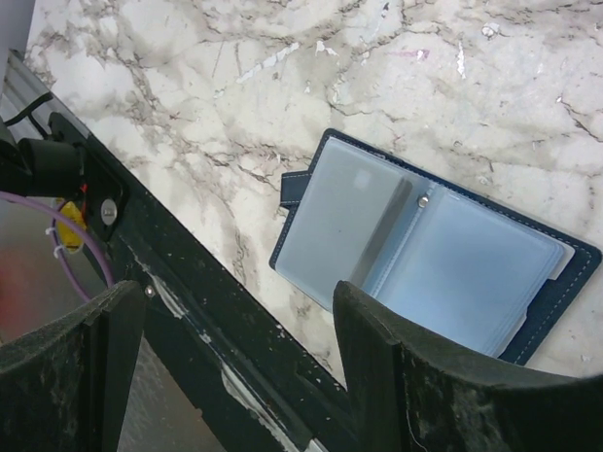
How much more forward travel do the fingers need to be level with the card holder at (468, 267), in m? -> 0.039
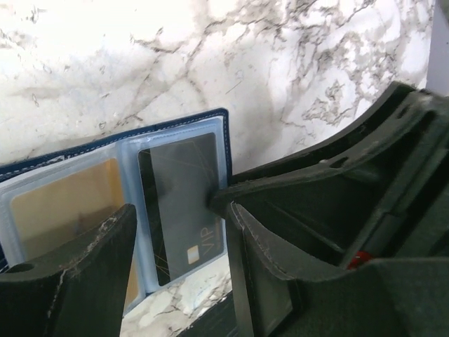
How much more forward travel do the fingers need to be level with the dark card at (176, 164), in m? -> 0.033
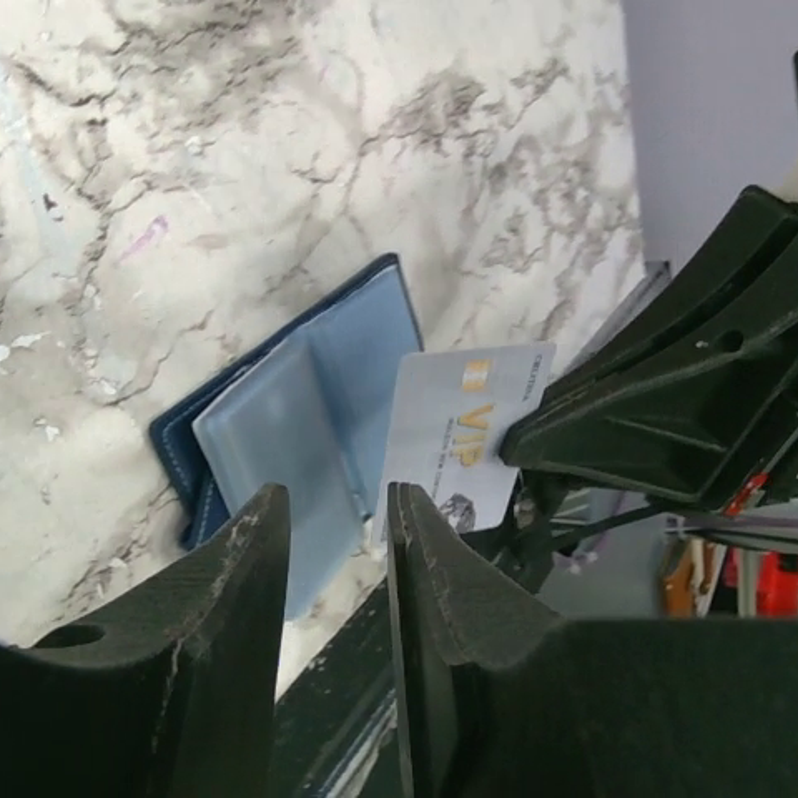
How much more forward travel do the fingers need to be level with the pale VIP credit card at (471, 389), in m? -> 0.071
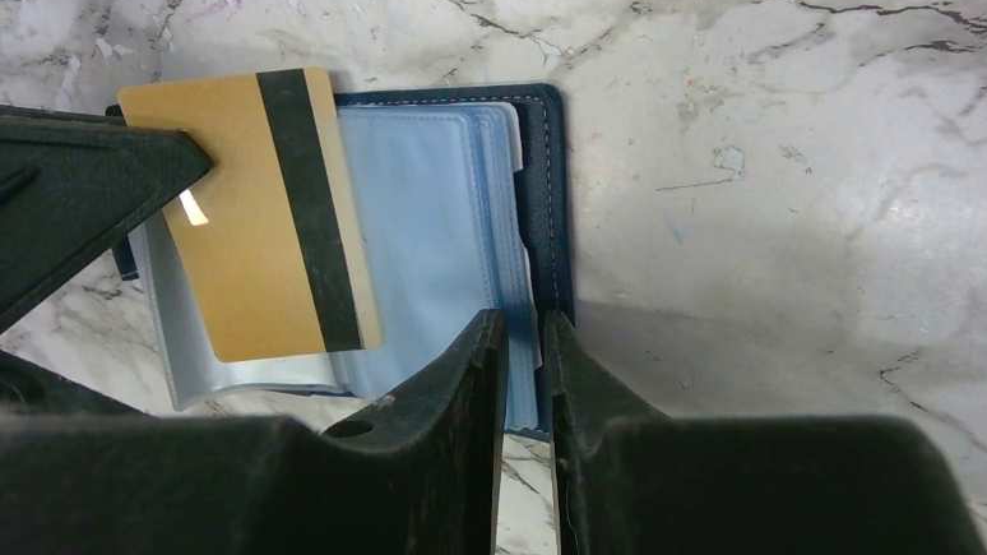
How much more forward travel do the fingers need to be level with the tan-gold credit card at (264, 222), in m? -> 0.027
